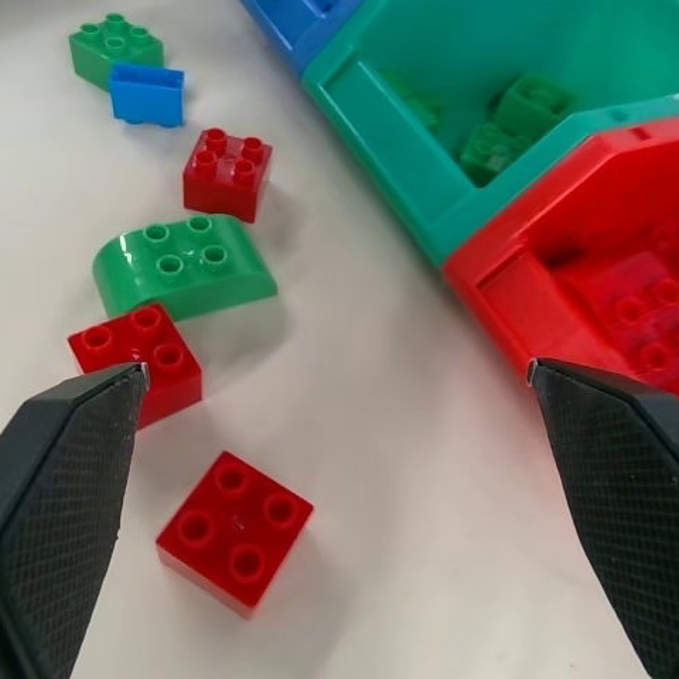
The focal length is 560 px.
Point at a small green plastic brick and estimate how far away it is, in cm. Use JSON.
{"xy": [200, 265], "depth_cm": 20.2}
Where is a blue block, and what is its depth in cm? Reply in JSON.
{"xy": [146, 92], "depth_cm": 25.4}
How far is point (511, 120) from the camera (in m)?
0.28
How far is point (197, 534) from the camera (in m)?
0.15
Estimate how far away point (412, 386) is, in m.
0.21
